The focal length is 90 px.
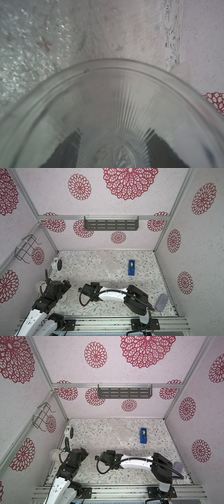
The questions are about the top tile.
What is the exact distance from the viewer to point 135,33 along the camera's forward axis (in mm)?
218

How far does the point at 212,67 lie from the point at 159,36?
32.2 cm

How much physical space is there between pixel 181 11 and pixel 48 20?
0.521m

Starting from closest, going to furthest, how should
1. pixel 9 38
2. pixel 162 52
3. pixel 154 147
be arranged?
pixel 154 147 → pixel 9 38 → pixel 162 52

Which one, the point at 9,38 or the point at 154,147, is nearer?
the point at 154,147

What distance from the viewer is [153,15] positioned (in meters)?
0.258

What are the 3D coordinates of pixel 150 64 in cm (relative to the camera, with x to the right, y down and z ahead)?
(11.7, -5.6, 28.1)

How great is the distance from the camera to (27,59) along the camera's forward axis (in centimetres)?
10.5

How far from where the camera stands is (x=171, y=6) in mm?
321

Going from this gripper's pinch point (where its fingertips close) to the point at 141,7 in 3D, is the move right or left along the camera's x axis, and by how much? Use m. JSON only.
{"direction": "right", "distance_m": 0.069}

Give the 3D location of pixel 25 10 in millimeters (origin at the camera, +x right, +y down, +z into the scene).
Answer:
(-90, -71, 98)

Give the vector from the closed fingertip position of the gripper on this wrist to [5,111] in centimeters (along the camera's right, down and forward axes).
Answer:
(-11.4, -2.2, 0.4)

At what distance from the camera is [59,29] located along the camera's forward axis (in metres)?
0.120

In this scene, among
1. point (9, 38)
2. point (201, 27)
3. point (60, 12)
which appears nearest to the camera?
point (9, 38)

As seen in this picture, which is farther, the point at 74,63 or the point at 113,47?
the point at 113,47

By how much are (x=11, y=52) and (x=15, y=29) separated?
0.074ft

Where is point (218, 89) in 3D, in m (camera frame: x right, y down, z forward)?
(0.479, 0.023, 0.412)

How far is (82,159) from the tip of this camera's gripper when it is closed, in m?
0.039

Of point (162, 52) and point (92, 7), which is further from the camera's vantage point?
point (162, 52)

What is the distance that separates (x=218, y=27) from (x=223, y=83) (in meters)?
0.221

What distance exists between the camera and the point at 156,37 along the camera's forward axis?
283 millimetres

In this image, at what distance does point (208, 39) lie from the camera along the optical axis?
391 millimetres

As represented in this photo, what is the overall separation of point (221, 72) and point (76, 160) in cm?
59.5

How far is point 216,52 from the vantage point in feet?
1.268

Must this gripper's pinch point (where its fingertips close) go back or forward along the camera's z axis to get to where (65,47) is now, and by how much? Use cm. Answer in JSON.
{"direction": "forward", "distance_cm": 3.1}

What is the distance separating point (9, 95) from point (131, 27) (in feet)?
0.735

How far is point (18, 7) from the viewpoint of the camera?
3.73 inches
